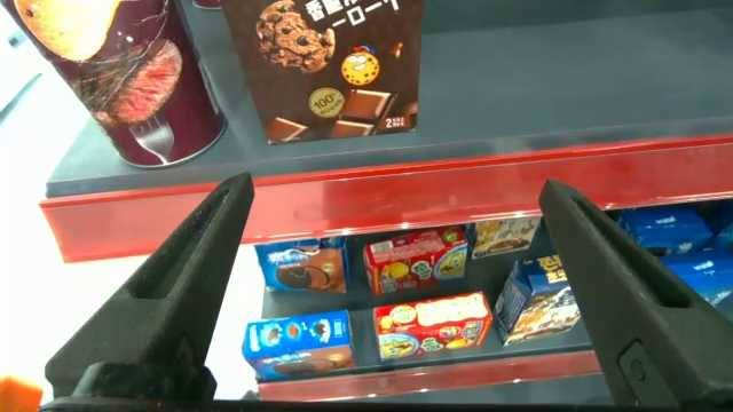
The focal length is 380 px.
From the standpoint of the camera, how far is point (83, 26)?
157 mm

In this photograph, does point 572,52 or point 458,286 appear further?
point 458,286

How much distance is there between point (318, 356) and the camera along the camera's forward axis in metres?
0.459

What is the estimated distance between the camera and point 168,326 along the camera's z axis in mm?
74

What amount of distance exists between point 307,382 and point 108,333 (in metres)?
0.479

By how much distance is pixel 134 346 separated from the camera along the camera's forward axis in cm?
6.8

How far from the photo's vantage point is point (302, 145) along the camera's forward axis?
0.212 metres

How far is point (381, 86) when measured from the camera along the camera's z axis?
19.1 centimetres

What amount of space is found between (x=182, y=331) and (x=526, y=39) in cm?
30.0

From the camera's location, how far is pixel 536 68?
0.253 m

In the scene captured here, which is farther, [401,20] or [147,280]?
[401,20]

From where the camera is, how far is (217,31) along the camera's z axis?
1.028ft

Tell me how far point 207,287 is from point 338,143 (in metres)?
0.135

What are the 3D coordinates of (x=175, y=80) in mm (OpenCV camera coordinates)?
(-96, -66, 188)

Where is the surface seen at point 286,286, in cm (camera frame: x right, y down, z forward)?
(-12.2, 11.5, 57.6)

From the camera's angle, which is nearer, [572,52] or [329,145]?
[329,145]

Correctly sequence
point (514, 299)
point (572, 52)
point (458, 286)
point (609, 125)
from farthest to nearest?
point (458, 286) → point (514, 299) → point (572, 52) → point (609, 125)

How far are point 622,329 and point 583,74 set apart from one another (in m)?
0.216

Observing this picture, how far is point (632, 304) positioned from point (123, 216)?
9.04 inches

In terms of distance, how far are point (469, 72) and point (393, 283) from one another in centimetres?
35.8

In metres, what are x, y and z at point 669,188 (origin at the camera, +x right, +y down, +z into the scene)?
(0.174, -0.014, 0.213)

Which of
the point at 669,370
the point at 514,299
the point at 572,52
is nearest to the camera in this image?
the point at 669,370

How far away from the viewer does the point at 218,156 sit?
21.3 centimetres
